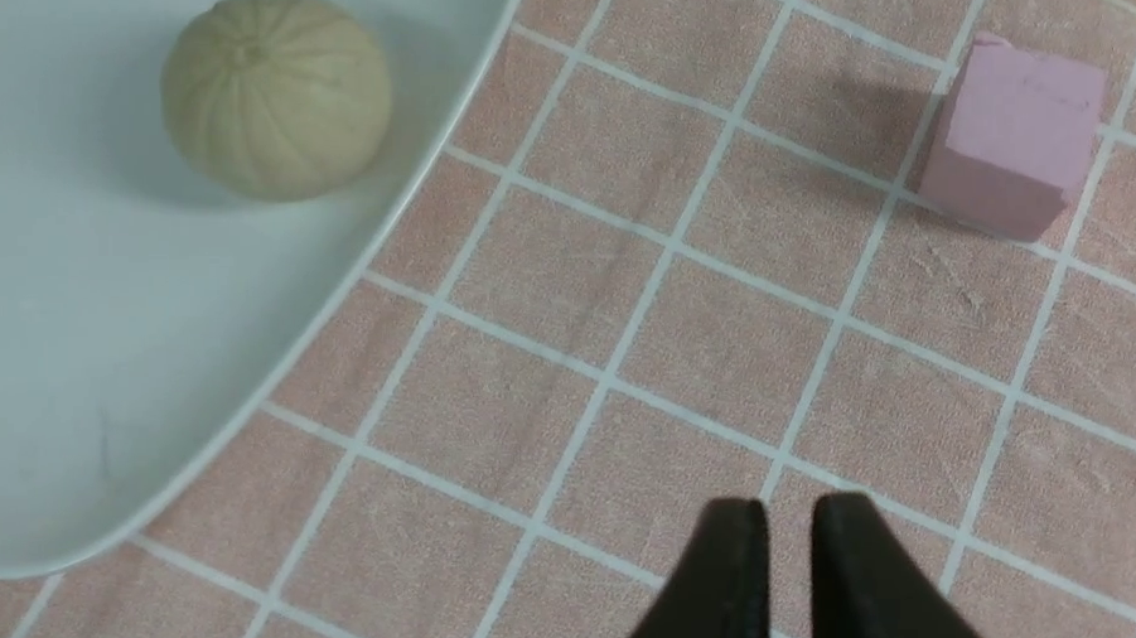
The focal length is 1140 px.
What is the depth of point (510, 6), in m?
0.30
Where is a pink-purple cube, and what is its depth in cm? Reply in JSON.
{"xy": [1015, 134], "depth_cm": 27.6}
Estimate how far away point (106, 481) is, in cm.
27.4
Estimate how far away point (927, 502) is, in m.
0.28
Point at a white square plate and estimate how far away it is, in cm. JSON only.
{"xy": [59, 341], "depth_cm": 28.5}
